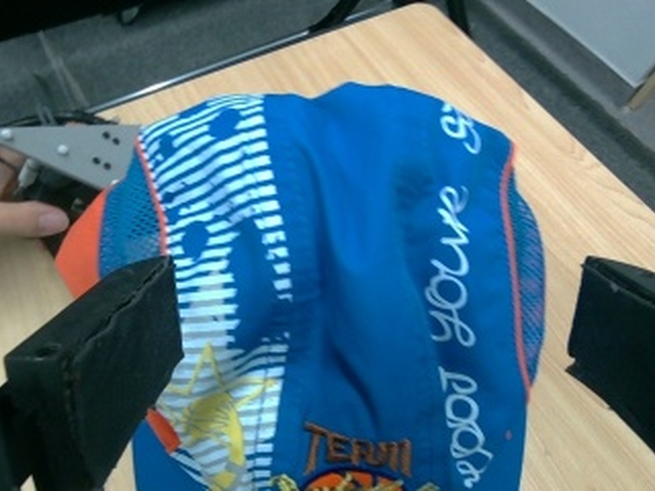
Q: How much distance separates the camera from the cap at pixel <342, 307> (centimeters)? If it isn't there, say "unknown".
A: 11.4
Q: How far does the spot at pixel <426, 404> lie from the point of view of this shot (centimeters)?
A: 12.0
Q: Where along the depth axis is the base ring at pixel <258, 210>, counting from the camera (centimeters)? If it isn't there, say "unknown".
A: unknown
